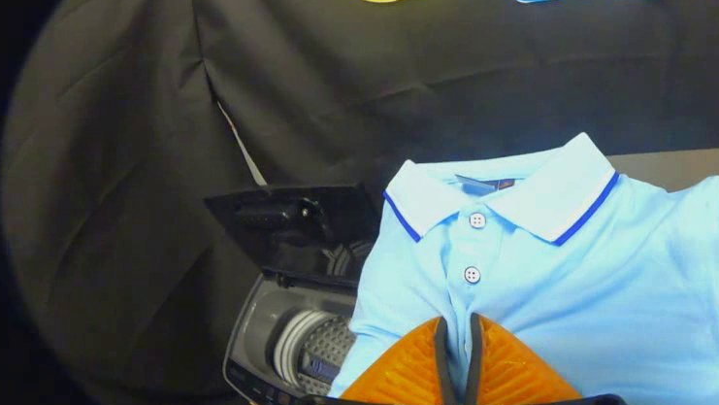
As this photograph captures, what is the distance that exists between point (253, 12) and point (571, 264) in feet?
3.230

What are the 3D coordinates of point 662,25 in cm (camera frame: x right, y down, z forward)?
(59.1, -45.8, 33.5)

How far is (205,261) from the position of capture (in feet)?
2.919

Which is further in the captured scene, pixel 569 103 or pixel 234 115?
pixel 234 115

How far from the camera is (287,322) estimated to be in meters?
0.515

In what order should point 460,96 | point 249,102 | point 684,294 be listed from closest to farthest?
1. point 684,294
2. point 460,96
3. point 249,102

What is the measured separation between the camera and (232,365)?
0.512 m

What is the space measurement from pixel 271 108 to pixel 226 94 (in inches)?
6.32

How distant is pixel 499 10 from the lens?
0.542 meters

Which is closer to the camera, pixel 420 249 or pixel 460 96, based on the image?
pixel 420 249

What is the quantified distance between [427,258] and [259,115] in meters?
0.851

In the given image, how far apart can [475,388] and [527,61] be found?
2.458 feet

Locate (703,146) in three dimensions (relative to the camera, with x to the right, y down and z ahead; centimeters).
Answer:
(82.6, -17.0, 42.3)

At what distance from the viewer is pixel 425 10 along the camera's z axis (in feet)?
2.030

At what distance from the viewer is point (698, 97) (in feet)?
1.218

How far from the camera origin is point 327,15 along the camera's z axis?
2.307 ft

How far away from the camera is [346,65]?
774 millimetres
